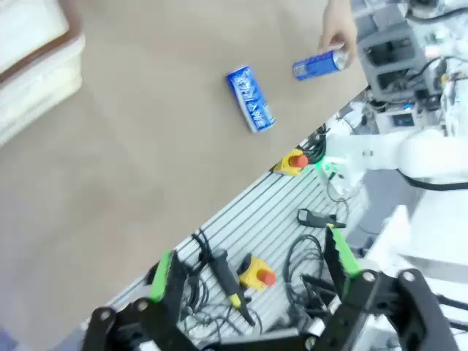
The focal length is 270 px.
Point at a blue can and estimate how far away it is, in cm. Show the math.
Position in the image: (241, 80)
Edges: (237, 69), (265, 129)
Apparent size = √((265 − 237)² + (129 − 69)²) = 66 px
Real size ≈ 13.0 cm
Depth = focal length × real size / apparent size = 270 × 13.0 / 66 = 53.2 cm
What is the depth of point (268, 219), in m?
0.774
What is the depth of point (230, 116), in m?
0.529
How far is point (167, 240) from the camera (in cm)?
47.3
